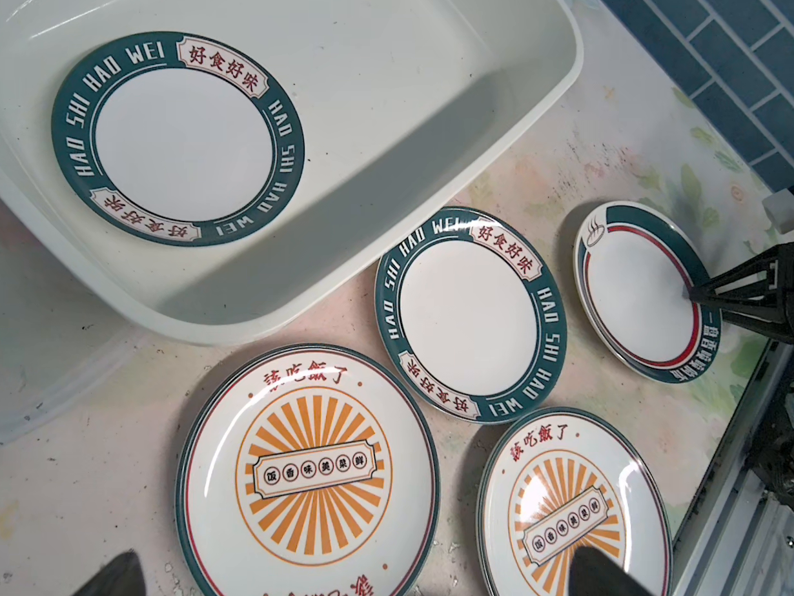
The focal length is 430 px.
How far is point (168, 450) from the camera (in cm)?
28.9
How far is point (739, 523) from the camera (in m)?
0.405
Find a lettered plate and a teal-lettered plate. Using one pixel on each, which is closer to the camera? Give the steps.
Lettered plate: pixel (308, 479), depth ≈ 30.6 cm
Teal-lettered plate: pixel (468, 296), depth ≈ 38.7 cm
Compare the depths: 30.6 < 38.7
Answer: lettered plate
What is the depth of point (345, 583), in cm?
29.3
